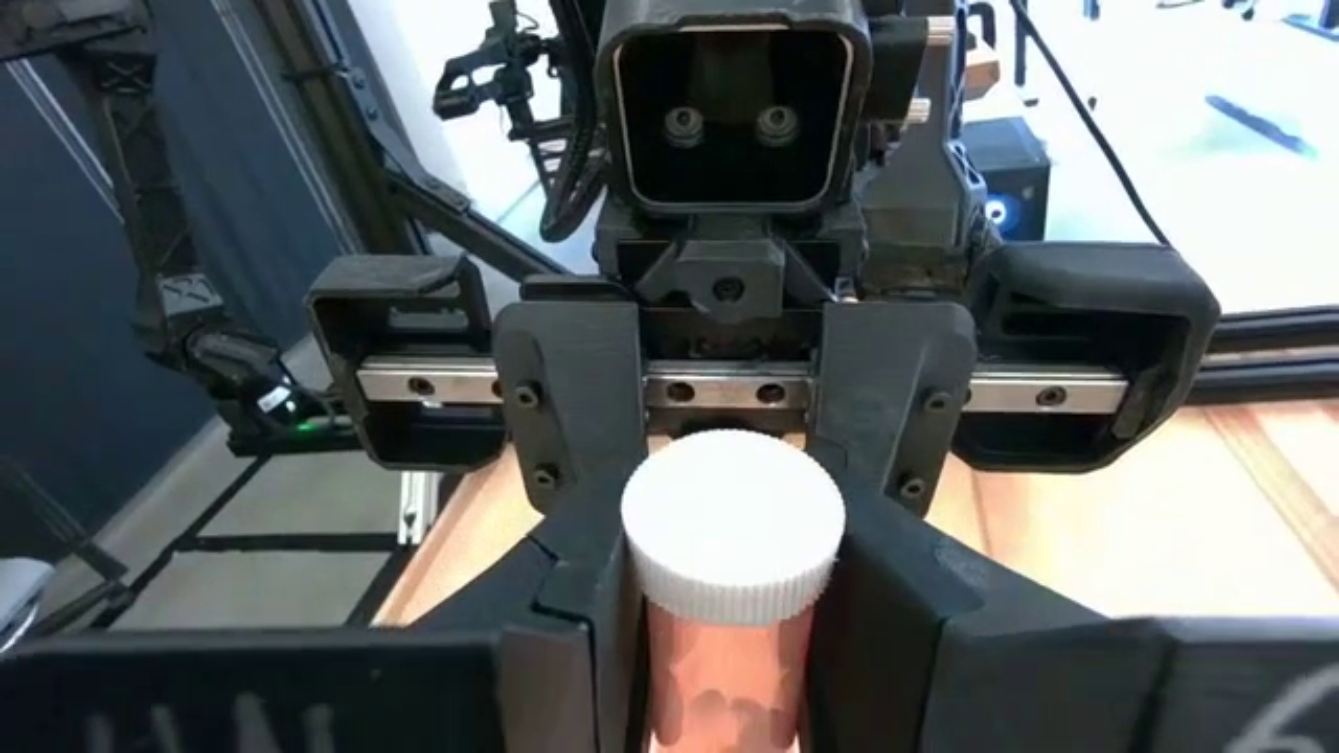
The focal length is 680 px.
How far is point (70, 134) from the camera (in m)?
2.243
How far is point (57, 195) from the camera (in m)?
2.208
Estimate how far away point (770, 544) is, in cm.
7.7
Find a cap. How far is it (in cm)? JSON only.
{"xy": [731, 521], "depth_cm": 7.9}
